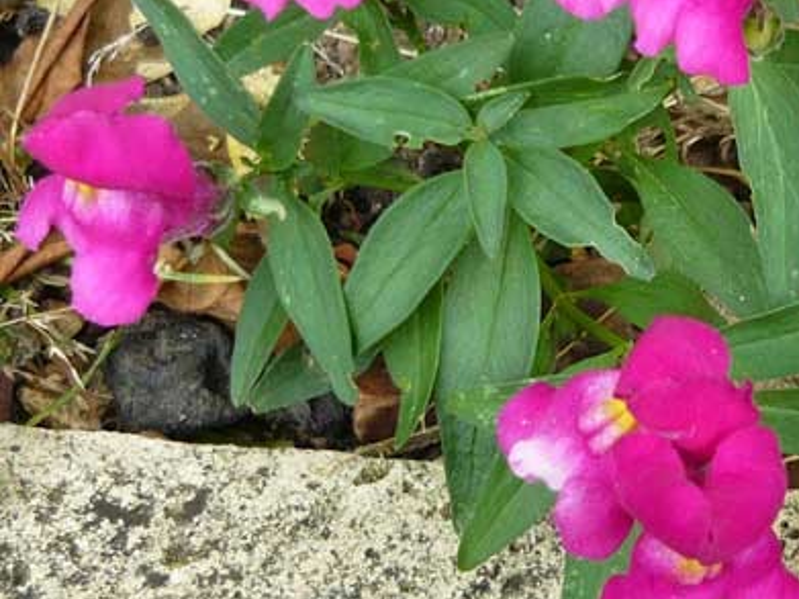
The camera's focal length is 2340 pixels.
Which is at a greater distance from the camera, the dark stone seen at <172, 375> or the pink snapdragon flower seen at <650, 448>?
dark stone
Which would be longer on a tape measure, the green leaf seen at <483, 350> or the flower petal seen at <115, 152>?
green leaf
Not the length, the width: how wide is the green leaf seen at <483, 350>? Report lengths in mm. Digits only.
18
